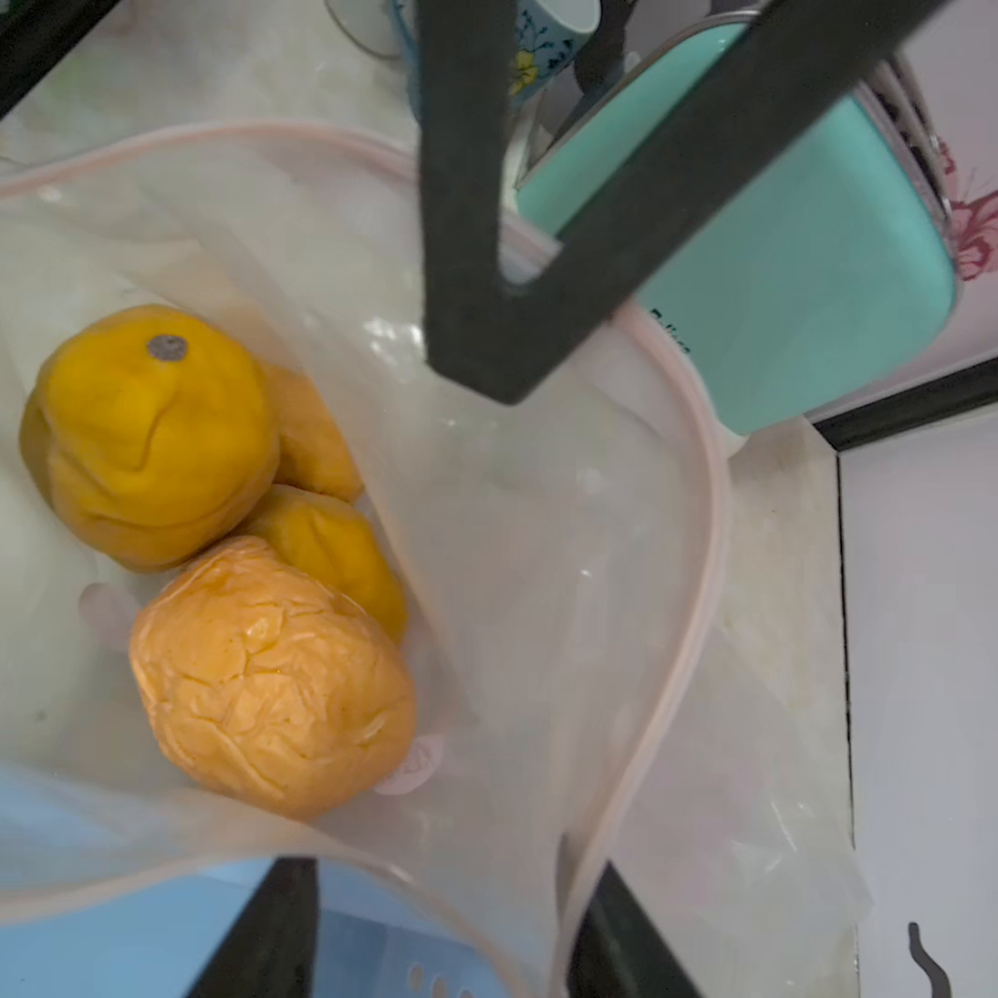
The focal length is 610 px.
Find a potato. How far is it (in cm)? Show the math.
Location: (272, 679)
Edge pixels: (168, 585), (370, 787)
Apparent size = √((370 − 168)² + (787 − 585)²) = 286 px
Actual size ≈ 7.8 cm
Distance = focal length × actual size / apparent size = 610 × 7.8 / 286 = 16.6 cm
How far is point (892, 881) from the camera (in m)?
0.507
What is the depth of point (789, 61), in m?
0.060
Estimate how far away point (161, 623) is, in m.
0.167
